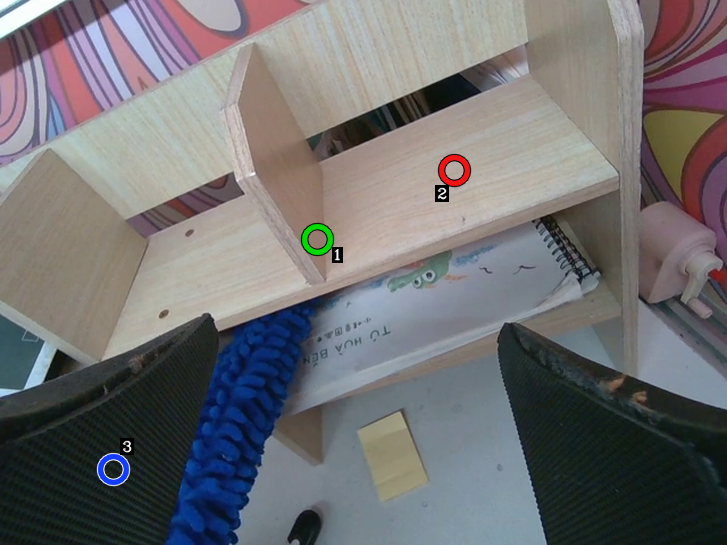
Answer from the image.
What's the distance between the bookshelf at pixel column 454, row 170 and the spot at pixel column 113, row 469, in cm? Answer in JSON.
{"estimate_cm": 26.9}

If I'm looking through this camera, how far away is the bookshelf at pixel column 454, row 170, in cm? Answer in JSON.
{"estimate_cm": 30.6}

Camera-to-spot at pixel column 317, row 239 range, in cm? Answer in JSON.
{"estimate_cm": 29.9}

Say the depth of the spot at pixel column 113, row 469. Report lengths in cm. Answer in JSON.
{"estimate_cm": 8.8}

